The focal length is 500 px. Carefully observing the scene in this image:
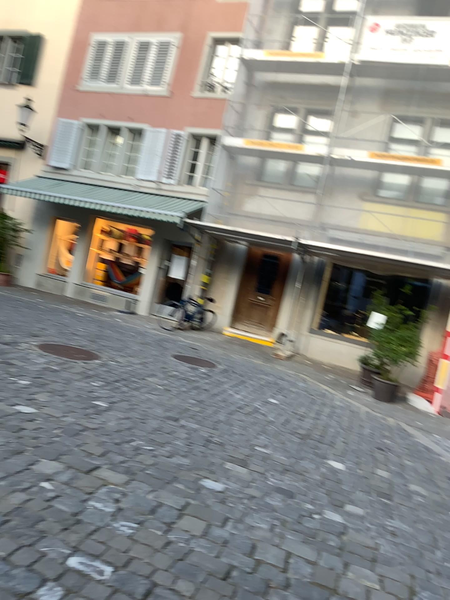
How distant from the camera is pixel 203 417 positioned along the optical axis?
15.7ft

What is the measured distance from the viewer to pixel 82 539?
2.23 m

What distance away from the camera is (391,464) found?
476 centimetres

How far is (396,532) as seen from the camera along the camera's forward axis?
318 cm

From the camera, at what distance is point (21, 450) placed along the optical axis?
9.75ft

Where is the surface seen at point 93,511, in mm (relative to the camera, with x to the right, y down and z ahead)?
(-653, 1088, 2488)

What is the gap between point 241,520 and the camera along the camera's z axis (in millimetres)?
2791

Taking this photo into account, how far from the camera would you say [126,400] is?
4637mm

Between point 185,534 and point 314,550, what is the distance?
721mm

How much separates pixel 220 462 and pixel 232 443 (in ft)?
1.77

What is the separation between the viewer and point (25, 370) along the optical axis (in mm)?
4781

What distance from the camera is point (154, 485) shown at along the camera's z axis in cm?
296

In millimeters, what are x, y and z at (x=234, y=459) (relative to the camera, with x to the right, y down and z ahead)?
(77, 1264, 3789)

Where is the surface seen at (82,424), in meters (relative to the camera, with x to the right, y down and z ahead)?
(-1.05, 0.97, 3.67)
